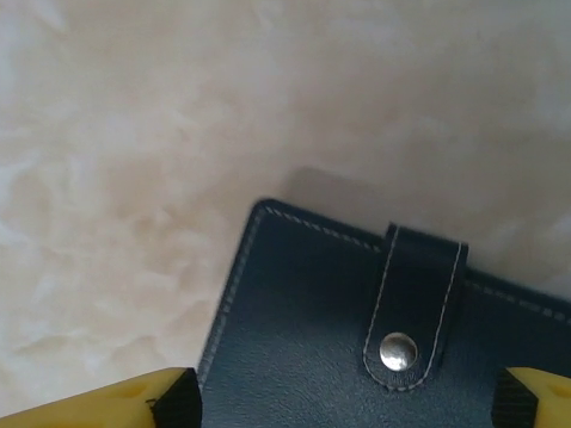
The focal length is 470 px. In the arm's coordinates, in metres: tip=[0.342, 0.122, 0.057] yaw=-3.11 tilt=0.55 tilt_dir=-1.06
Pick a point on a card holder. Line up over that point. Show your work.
Card holder: pixel (323, 316)
Where the gripper would land: (380, 351)
Gap right in the picture ≈ -0.016 m
Gap up in the picture ≈ 0.009 m
Picture right, in the arm's axes = (cos(yaw), sin(yaw)) = (cos(-3.11), sin(-3.11)) = (-1.000, -0.032)
Picture up, in the arm's axes = (-sin(yaw), cos(yaw)) = (0.032, -1.000)
Move = gap right * picture right + gap up * picture up = -0.016 * (-1.000, -0.032) + 0.009 * (0.032, -1.000) = (0.016, -0.008) m
New position = tip + move = (0.342, 0.122) + (0.016, -0.008) = (0.358, 0.114) m
Distance to move = sqrt(0.016^2 + (-0.008)^2) = 0.018 m
Already lined up (within 0.02 m)? 0.018 < 0.02, so yes
